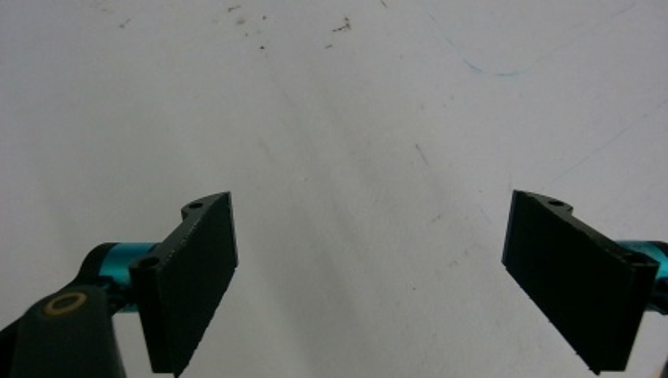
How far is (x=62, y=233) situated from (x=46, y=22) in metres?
0.127

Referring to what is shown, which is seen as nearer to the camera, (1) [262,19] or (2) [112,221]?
(2) [112,221]

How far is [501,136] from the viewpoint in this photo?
0.220m

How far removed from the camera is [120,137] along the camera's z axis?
0.630 feet

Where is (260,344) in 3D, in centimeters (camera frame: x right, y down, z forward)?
(-3.8, 8.1, 17.8)

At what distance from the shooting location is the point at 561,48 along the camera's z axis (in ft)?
0.787

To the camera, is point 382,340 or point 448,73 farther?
point 448,73

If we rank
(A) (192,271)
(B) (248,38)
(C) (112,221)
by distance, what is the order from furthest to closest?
(B) (248,38) > (C) (112,221) > (A) (192,271)

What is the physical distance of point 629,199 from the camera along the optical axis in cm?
22.0

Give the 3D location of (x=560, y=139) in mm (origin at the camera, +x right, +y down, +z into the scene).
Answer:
(149, -32, 224)

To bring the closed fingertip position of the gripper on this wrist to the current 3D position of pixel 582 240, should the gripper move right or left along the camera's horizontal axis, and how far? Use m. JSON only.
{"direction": "right", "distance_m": 0.046}

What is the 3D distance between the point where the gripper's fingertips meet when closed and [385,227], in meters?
0.090

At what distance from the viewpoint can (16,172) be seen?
0.182 m

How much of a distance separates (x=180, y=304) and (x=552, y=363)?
0.212m

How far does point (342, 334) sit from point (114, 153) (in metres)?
0.161

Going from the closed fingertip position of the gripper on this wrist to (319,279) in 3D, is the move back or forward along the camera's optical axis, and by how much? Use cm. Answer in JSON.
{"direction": "forward", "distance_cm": 7.6}

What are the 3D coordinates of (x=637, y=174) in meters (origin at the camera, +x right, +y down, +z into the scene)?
(0.201, -0.010, 0.225)

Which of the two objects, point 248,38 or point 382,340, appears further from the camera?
point 248,38

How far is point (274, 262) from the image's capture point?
0.187 metres

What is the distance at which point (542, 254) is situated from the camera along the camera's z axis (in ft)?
0.287

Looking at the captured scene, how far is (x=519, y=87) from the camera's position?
229 millimetres

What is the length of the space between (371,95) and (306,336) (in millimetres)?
146

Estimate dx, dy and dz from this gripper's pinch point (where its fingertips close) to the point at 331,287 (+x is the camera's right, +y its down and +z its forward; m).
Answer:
(-0.010, 0.048, 0.076)

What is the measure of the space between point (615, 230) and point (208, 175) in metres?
0.251

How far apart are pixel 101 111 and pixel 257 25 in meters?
0.105

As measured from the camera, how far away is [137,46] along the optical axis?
204 millimetres

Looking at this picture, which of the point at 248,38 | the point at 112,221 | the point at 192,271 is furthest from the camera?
the point at 248,38
